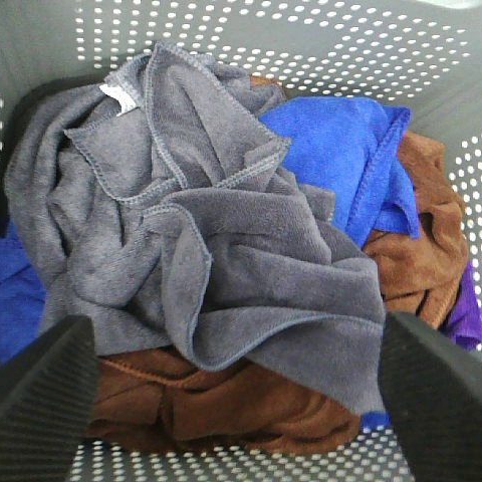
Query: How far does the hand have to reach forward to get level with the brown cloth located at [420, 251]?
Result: around 20.6 centimeters
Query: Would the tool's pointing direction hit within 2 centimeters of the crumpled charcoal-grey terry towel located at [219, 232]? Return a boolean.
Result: false
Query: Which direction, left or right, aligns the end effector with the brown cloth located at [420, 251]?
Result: right
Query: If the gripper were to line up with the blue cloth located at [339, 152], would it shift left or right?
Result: right
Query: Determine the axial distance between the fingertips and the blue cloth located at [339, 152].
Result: around 23.5 centimeters
